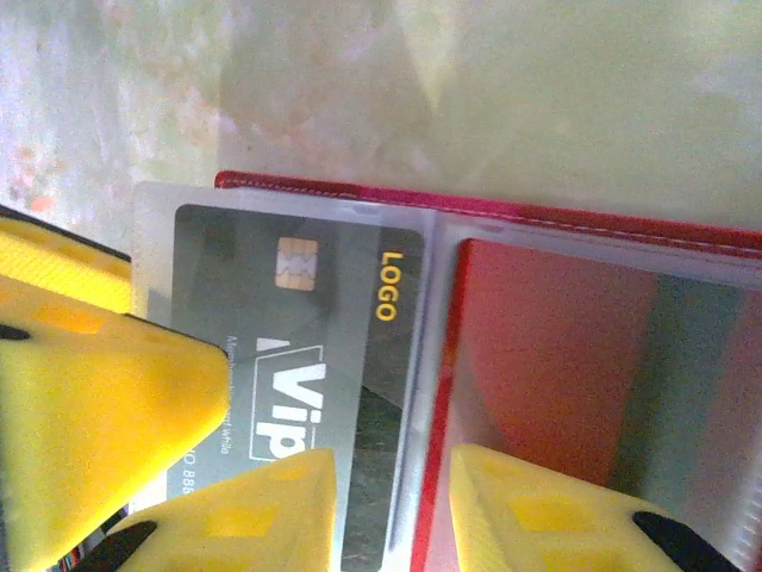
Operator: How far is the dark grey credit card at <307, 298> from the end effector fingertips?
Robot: The fingertips are 0.040 m from the dark grey credit card at <307, 298>.
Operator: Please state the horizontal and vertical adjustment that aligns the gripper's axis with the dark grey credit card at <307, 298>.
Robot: Aligning the claw with the dark grey credit card at <307, 298> in gripper coordinates takes 0.019 m left and 0.027 m up.
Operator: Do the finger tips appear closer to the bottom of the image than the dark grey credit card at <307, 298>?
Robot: Yes.
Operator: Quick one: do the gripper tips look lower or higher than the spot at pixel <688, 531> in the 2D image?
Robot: The gripper tips are higher in the 2D image.
